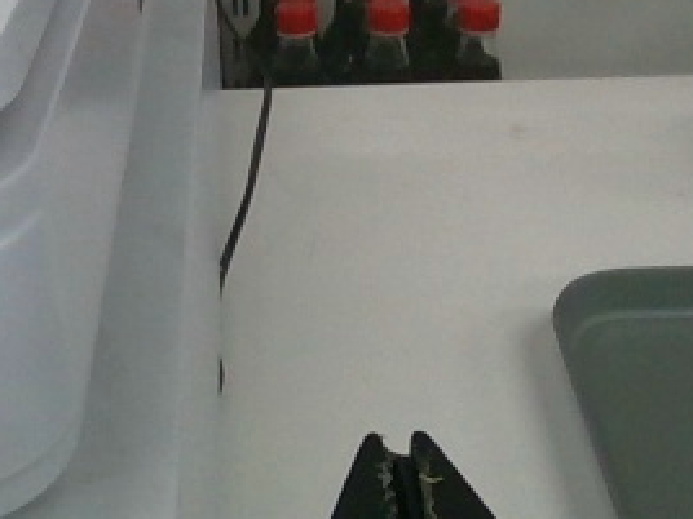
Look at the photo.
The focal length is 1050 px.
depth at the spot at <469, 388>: 38.6 centimeters.
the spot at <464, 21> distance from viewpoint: 79.6 centimeters.
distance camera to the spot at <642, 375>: 38.8 centimeters.
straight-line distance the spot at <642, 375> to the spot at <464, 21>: 46.6 centimeters.
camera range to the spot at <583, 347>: 39.9 centimeters.
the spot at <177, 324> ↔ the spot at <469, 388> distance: 18.1 centimeters.
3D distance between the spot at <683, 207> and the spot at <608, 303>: 11.0 centimeters.
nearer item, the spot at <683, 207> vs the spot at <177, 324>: The spot at <177, 324>.
